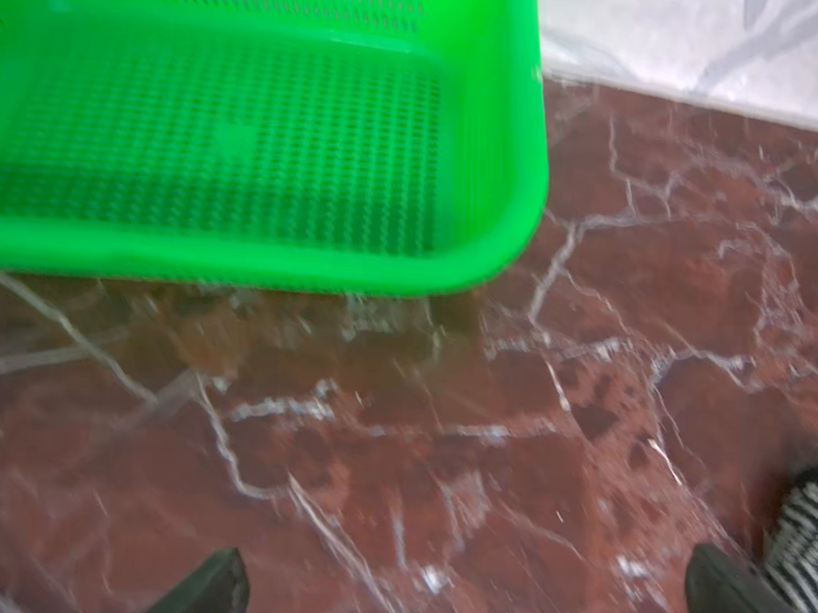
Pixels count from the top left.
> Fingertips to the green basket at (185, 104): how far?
338 mm.
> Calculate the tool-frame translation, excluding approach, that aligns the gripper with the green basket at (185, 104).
Left by 191 mm and up by 75 mm.
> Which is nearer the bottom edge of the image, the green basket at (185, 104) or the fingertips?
The fingertips.
